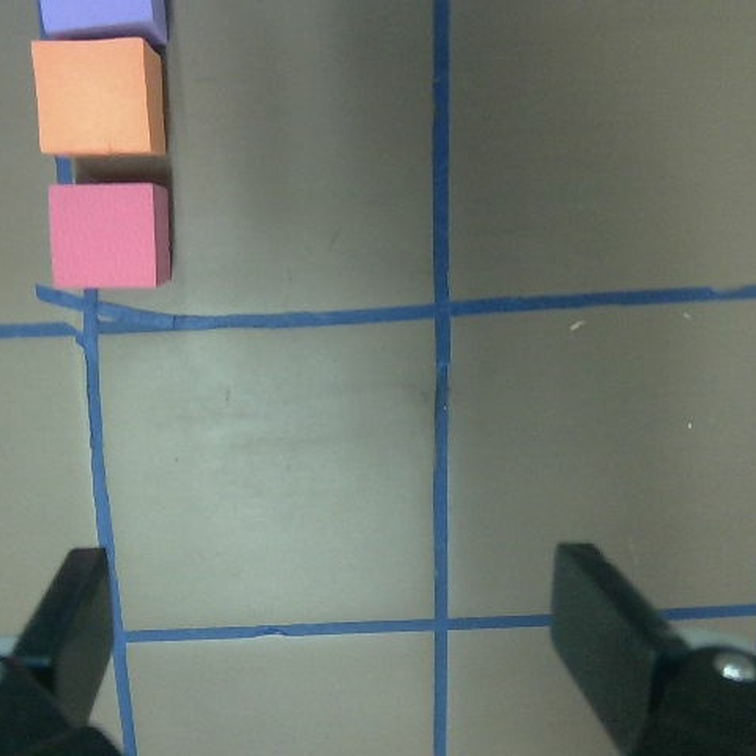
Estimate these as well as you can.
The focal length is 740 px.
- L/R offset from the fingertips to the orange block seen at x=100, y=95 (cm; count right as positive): -11.5
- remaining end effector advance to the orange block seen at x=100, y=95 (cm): 27.2
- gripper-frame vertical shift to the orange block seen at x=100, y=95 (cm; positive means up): 13.8
